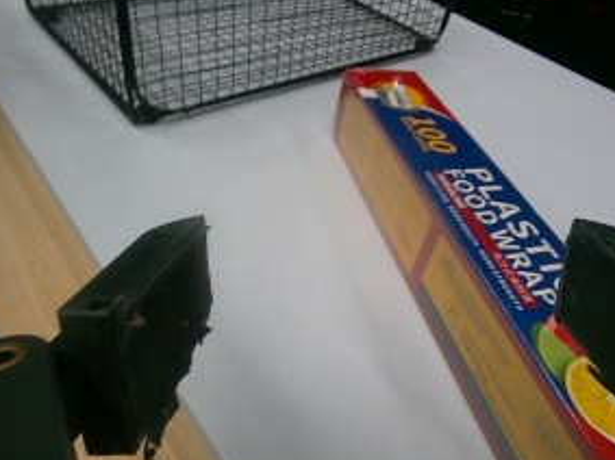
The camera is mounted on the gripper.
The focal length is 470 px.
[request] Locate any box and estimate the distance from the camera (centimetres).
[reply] x=463, y=237, 19.9 cm
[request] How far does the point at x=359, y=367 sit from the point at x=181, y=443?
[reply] 8.0 cm
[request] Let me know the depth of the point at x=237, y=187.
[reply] 28.7 cm
